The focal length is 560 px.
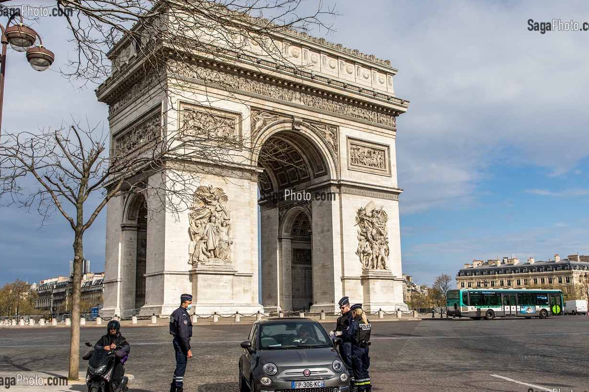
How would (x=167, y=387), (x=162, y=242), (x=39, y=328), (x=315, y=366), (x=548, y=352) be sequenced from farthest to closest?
1. (x=39, y=328)
2. (x=162, y=242)
3. (x=548, y=352)
4. (x=167, y=387)
5. (x=315, y=366)

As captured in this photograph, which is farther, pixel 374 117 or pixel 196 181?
pixel 374 117

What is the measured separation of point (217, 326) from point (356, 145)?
1529cm

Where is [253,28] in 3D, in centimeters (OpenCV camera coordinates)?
(-58, -236, 786)

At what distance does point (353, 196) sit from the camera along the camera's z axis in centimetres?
3317

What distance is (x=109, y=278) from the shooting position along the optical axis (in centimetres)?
3041

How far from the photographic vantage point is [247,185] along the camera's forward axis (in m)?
29.1

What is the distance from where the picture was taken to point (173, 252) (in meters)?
25.9

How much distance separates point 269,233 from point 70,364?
27811 mm

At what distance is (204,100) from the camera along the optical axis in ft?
87.1

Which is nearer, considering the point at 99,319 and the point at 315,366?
the point at 315,366

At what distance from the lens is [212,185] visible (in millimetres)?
27787

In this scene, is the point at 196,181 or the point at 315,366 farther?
the point at 196,181

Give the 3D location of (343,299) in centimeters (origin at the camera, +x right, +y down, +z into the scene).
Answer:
(76, 161, 867)

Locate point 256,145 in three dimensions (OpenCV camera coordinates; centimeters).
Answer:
(-203, -265, 2939)

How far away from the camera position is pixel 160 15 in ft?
25.1

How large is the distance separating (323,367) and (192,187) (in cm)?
2072

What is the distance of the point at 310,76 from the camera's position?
31470 millimetres

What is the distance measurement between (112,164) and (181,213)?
15988 mm

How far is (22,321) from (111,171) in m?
34.8

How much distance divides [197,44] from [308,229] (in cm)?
3014

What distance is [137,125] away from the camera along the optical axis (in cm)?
2950

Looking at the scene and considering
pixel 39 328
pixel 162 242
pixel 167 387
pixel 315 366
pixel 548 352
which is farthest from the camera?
pixel 39 328
